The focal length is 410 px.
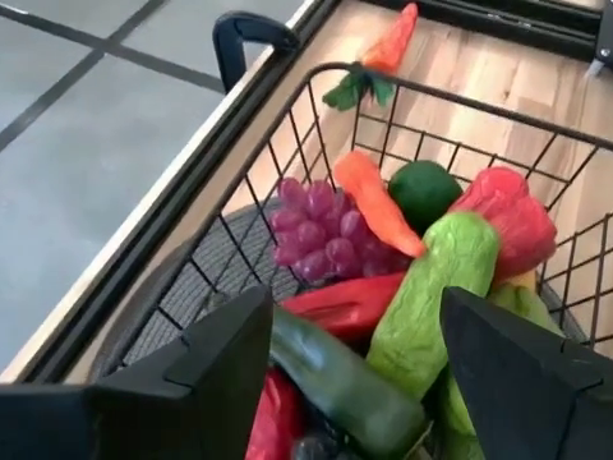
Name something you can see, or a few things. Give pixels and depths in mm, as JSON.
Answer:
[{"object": "cucumber", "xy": [428, 307], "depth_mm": 206}]

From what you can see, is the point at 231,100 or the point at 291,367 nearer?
the point at 291,367

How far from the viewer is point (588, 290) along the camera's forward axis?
31.8 cm

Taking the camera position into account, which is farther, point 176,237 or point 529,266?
point 176,237

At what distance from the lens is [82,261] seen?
4.216ft

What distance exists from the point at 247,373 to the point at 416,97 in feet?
1.344

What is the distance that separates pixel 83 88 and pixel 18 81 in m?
0.277

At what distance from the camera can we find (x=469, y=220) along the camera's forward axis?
21.6 cm

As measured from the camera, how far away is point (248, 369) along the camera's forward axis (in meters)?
0.084

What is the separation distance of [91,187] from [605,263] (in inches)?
58.03

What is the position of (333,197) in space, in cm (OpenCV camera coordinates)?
(1.8, -2.1, 27.2)

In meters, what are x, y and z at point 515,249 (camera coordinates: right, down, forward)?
(0.121, 0.011, 0.233)

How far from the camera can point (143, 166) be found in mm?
1458

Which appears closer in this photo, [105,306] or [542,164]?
[105,306]

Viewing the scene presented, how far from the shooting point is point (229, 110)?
41.7 centimetres

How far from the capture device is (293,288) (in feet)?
1.062

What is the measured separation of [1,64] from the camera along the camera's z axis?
5.768 feet

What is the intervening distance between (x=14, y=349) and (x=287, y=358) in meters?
1.266
